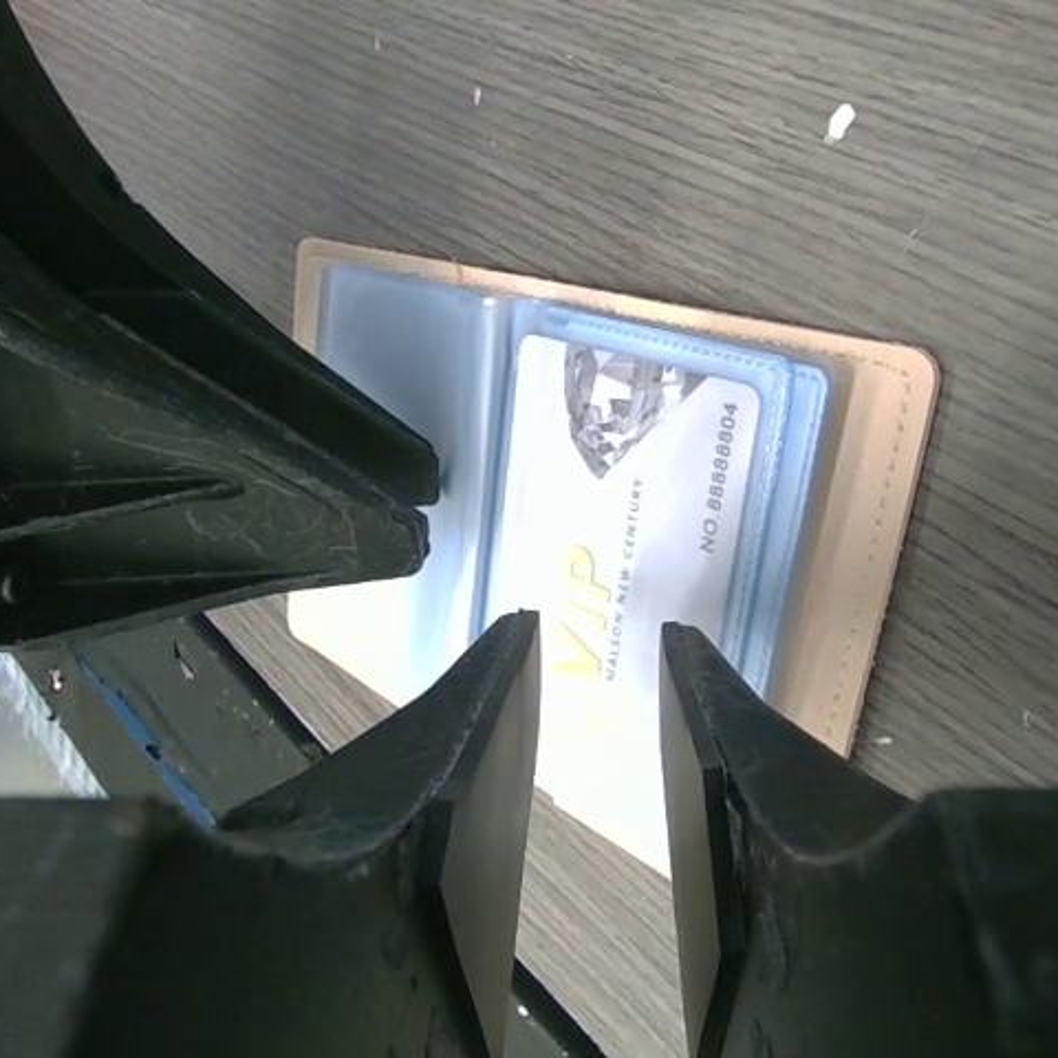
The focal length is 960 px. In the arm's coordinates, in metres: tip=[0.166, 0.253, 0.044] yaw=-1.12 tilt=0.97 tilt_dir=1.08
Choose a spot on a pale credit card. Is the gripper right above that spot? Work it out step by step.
Pale credit card: at (633, 428)
Where the gripper would land: (703, 608)
Error right in the image ~ -0.008 m
Error up in the image ~ 0.033 m
Image right, in the arm's axes = (cos(yaw), sin(yaw)) = (cos(-1.12), sin(-1.12)) = (0.436, -0.900)
Image up, in the arm's axes = (-sin(yaw), cos(yaw)) = (0.900, 0.436)
Move = error right * image right + error up * image up = -0.008 * (0.436, -0.900) + 0.033 * (0.900, 0.436) = (0.026, 0.022) m
Target = tip + move = (0.166, 0.253) + (0.026, 0.022) = (0.192, 0.275) m
Distance to move = sqrt(0.026**2 + 0.022**2) = 0.034 m
Lined up (within 0.02 m)? 0.034 >= 0.02, so no
